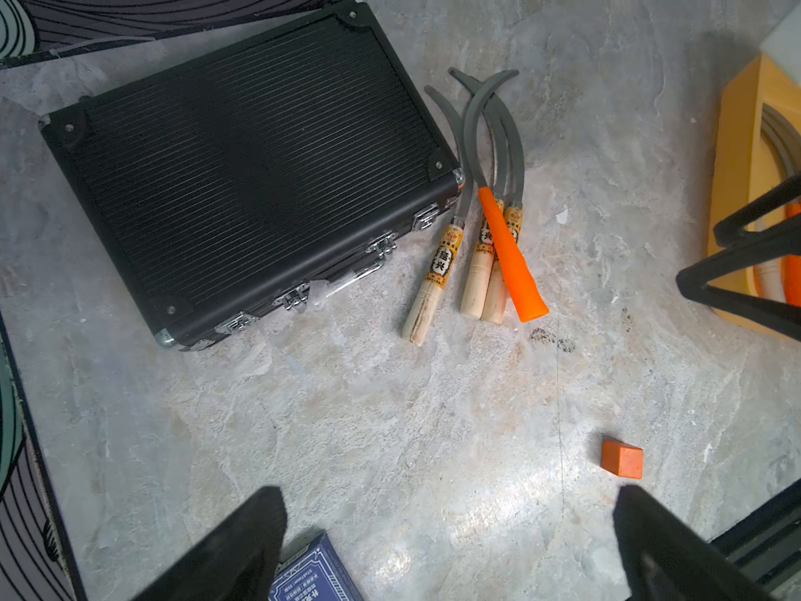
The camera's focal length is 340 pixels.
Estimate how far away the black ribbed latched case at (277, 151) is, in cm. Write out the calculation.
Real span ~ 29.0 cm
Endpoints: (105, 246), (409, 79)
Apparent span = sqrt((409 - 105)**2 + (246 - 79)**2) = 347 px
Distance = focal length * real span / apparent span = 340 * 29.0 / 347 = 28.4 cm
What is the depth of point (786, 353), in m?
0.445
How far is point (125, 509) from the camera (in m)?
0.300
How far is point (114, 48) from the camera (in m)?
0.345
